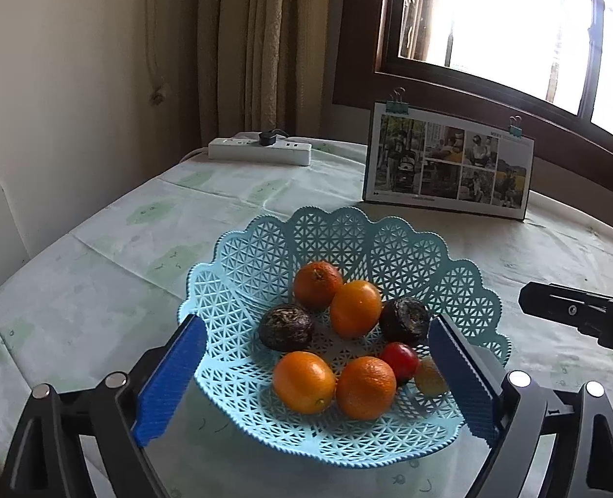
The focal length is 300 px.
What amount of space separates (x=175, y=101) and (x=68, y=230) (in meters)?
0.462

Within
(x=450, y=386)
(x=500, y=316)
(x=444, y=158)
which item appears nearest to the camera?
(x=450, y=386)

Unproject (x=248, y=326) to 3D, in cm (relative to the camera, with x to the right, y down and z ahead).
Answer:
(-4.3, 5.7, 21.4)

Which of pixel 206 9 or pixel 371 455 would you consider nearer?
pixel 371 455

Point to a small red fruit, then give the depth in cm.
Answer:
[400,359], 18.0 cm

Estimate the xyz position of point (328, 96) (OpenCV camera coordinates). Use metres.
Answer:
(0.064, -0.461, 0.825)

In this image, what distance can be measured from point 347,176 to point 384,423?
39.7 cm

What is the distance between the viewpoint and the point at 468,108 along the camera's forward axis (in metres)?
0.686

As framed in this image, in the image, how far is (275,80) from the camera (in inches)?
27.03

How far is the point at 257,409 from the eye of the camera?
14.8 cm

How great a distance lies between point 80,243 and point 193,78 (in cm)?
68.0

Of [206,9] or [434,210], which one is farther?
[206,9]

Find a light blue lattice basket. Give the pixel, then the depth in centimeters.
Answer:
(406,254), 25.9 centimeters

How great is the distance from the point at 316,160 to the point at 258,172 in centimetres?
12.5

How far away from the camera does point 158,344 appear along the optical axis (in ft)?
0.663

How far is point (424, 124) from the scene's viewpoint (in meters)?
0.376

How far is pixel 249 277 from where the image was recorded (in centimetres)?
23.6

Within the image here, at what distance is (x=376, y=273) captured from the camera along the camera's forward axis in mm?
266

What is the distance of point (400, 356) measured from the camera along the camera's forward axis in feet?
0.593

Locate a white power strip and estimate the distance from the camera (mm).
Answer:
(260,150), 501 mm
